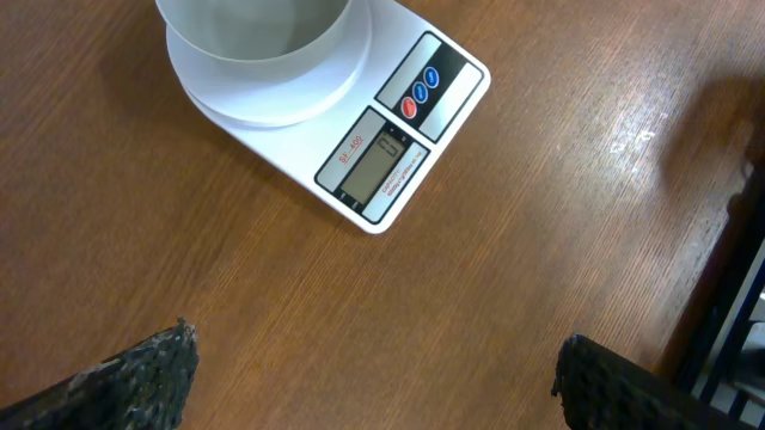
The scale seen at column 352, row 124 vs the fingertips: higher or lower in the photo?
Higher
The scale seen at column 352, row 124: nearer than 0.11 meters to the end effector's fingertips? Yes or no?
No
